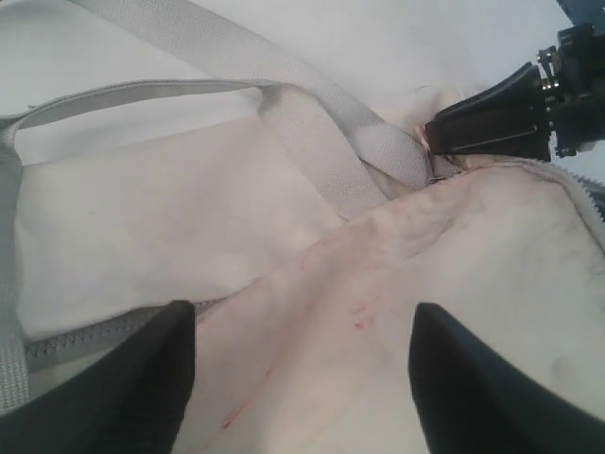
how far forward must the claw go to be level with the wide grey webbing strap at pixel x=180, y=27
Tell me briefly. 9.6 in ahead.
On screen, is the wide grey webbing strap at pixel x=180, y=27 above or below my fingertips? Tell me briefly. In the picture, the wide grey webbing strap at pixel x=180, y=27 is above the fingertips.
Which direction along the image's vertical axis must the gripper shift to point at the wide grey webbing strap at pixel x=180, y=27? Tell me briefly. Go up.
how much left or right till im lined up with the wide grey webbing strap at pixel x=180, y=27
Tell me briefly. Roughly 3.3 in to the left.
